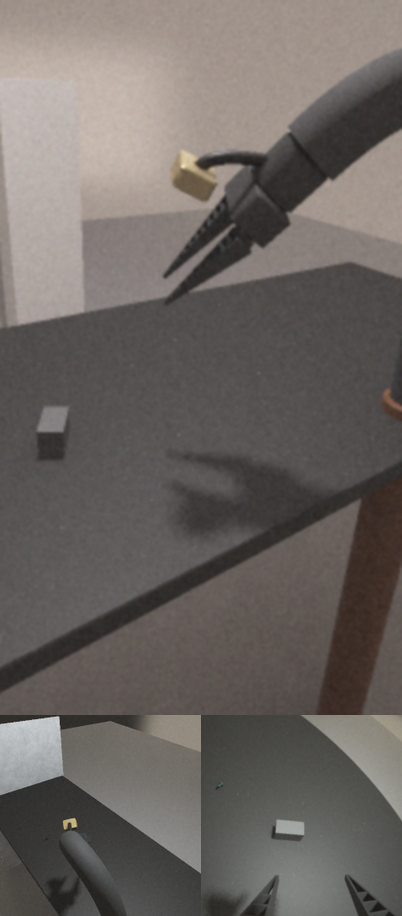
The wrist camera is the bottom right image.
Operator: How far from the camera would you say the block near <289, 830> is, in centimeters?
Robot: Roughly 34.2 cm.
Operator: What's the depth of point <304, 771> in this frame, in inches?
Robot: Roughly 19.9 in.
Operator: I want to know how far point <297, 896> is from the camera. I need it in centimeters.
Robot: Roughly 30.8 cm.
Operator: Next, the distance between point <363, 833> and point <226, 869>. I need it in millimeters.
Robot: Roughly 379 mm.
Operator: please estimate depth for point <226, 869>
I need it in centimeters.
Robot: Roughly 30.0 cm.
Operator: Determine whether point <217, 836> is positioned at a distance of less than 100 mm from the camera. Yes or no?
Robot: No.
